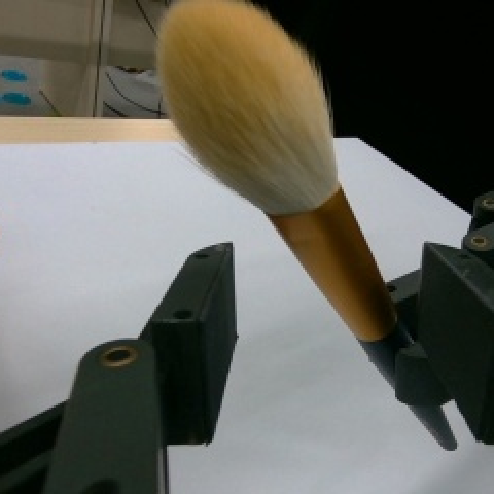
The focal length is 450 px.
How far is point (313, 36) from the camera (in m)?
1.36
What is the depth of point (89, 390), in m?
0.06
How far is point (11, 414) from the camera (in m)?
0.20
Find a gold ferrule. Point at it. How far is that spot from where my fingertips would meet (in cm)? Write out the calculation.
Where the fingertips would meet: at (329, 276), depth ≈ 11.4 cm
Gold ferrule: at (340, 274), depth ≈ 9.3 cm
Ahead = object depth - fingertip depth = 9.3 - 11.4 = -2.1 cm
Right of the fingertips ≈ 0.1 cm
Down from the fingertips ≈ -0.2 cm
Total distance = √(ahead² + right² + down²) = √((-2.1)² + 0.1² + (-0.2)²) = 2.1 cm
